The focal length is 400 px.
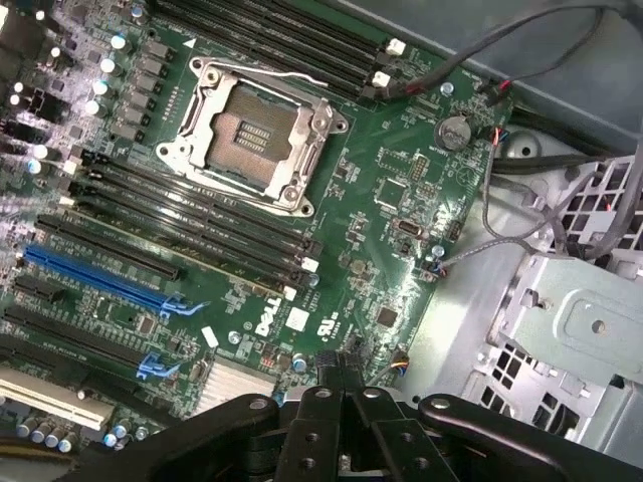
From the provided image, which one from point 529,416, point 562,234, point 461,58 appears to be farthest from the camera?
point 562,234

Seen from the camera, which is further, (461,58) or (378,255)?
(378,255)

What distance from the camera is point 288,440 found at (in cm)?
8.2

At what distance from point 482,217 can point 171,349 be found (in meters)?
0.220

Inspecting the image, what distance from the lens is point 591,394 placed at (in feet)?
0.618

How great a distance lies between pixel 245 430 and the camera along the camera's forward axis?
3.67 inches

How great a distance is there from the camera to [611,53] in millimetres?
191

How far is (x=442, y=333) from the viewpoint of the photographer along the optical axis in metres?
0.275

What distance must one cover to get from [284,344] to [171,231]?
0.101 metres

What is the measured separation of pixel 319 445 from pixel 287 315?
0.572 feet

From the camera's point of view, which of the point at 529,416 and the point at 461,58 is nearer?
the point at 461,58

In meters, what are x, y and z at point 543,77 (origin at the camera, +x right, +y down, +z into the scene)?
(0.130, -0.098, 0.229)

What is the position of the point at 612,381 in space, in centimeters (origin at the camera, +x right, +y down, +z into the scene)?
(13.8, 6.4, 18.5)

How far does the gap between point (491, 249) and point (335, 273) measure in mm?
110

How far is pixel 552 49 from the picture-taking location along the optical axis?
8.02 inches

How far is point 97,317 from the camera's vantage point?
25.0cm

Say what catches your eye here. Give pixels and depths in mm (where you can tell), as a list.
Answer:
- ram stick (191, 251)
- motherboard (382, 191): 249 mm

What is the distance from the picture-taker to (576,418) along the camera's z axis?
0.192 m
